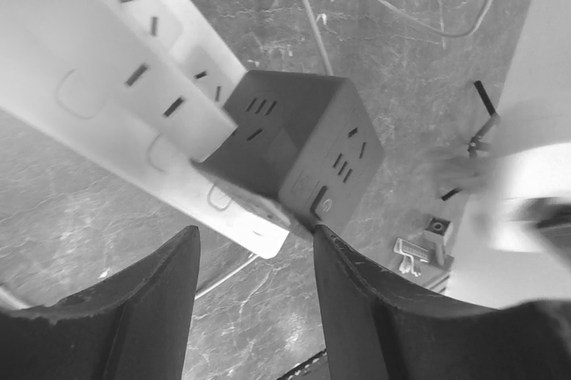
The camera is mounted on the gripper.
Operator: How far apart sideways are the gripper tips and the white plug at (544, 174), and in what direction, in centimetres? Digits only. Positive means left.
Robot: -7.7
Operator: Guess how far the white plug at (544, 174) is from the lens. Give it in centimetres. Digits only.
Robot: 8.9
